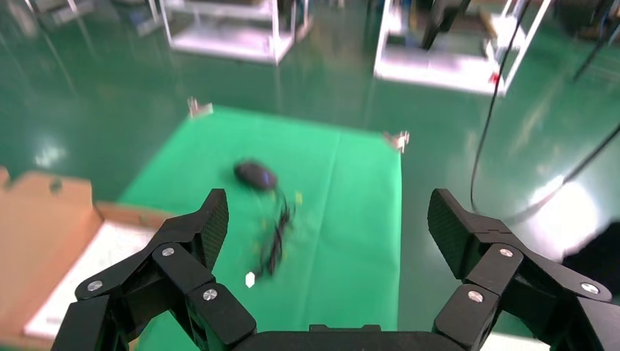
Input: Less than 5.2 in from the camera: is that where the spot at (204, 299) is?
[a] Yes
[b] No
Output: a
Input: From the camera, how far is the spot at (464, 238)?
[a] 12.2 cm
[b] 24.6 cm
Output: a
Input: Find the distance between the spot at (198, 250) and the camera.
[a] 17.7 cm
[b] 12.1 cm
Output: b
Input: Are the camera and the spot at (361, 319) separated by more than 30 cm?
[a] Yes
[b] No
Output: a
